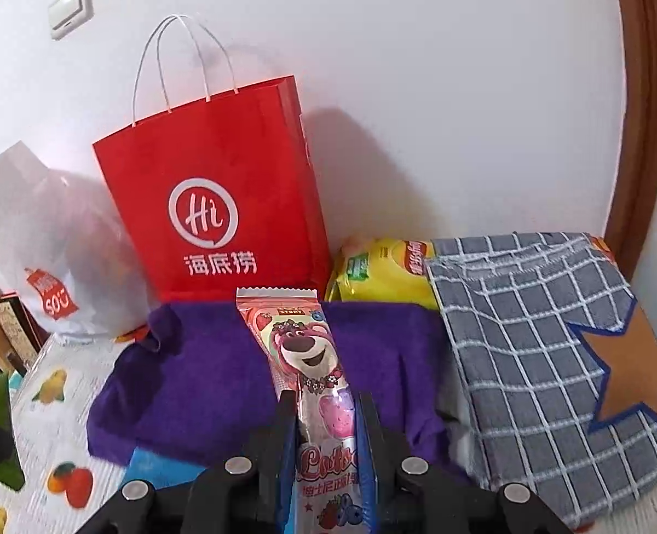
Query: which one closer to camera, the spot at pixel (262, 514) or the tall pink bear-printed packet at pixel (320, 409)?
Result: the spot at pixel (262, 514)
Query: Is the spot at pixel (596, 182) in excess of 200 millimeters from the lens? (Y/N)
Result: Y
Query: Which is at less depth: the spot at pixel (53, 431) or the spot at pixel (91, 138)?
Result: the spot at pixel (53, 431)
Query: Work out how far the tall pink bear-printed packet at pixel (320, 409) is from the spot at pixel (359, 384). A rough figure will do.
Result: approximately 226 millimeters
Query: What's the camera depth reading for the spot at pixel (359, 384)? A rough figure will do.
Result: approximately 315 millimeters
